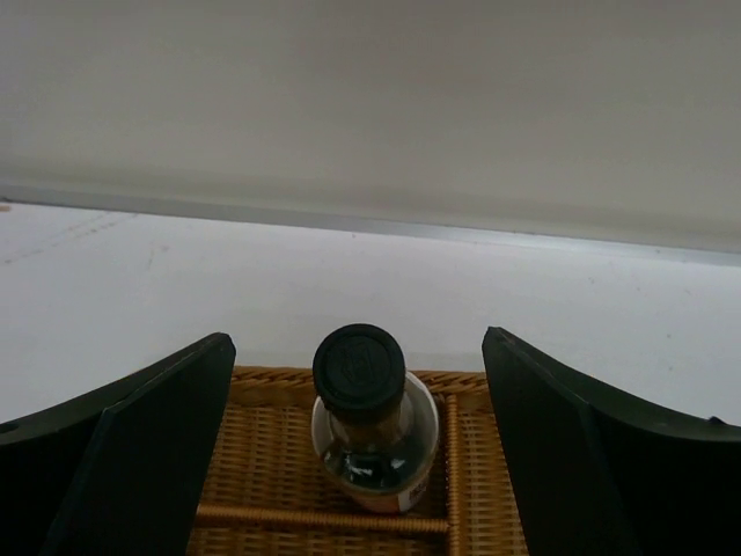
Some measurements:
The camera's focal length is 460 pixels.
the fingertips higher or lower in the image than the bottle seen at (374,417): higher
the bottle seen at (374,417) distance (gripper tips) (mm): 28
